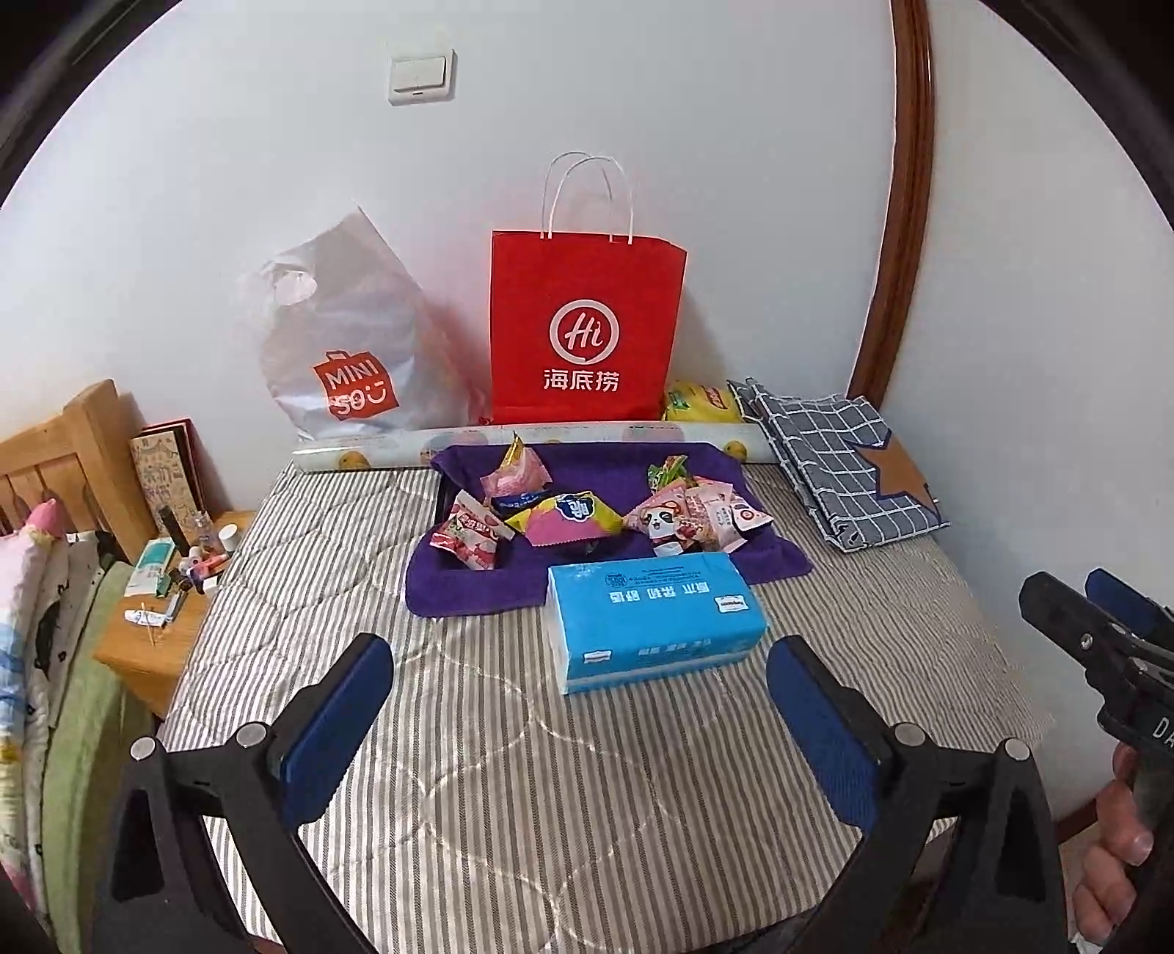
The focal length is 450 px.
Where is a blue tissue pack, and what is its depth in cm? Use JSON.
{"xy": [617, 621], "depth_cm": 30.9}
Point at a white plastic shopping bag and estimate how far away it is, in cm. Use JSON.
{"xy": [356, 359], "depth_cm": 45.5}
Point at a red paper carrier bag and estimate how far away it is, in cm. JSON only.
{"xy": [580, 310], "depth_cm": 50.5}
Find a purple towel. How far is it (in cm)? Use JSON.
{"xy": [438, 588], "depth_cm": 36.0}
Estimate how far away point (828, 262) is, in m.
0.610
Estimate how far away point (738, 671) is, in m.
0.346
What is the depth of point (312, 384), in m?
0.473
